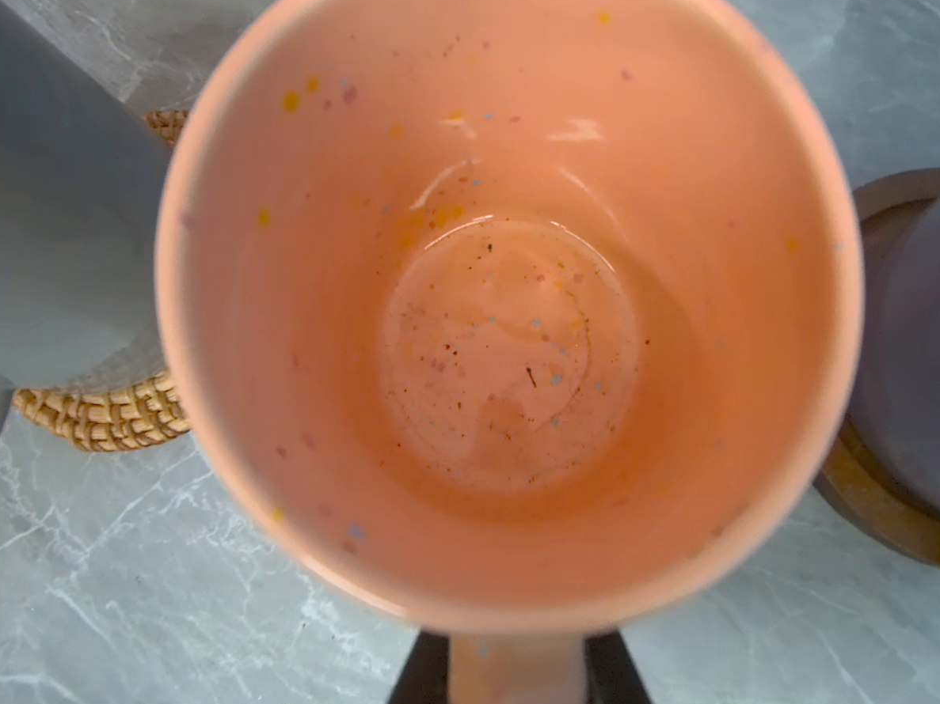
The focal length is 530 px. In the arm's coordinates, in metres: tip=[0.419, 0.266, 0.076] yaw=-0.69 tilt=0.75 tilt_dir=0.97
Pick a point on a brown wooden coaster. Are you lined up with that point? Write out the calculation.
Brown wooden coaster: at (133, 418)
Going straight down, the gripper lands at: (512, 600)
Offset right in the picture ~ -0.120 m
Offset up in the picture ~ 0.034 m
Picture right, in the arm's axes = (cos(yaw), sin(yaw)) = (cos(-0.69), sin(-0.69)) = (0.771, -0.637)
Picture up, in the arm's axes = (-sin(yaw), cos(yaw)) = (0.637, 0.771)
Move = offset right * picture right + offset up * picture up = -0.120 * (0.771, -0.637) + 0.034 * (0.637, 0.771) = (-0.071, 0.103) m
New position = tip + move = (0.419, 0.266) + (-0.071, 0.103) = (0.348, 0.369) m
Length of the move = sqrt((-0.071)**2 + 0.103**2) = 0.125 m
Lined up (within 0.02 m)? 0.125 >= 0.02, so no
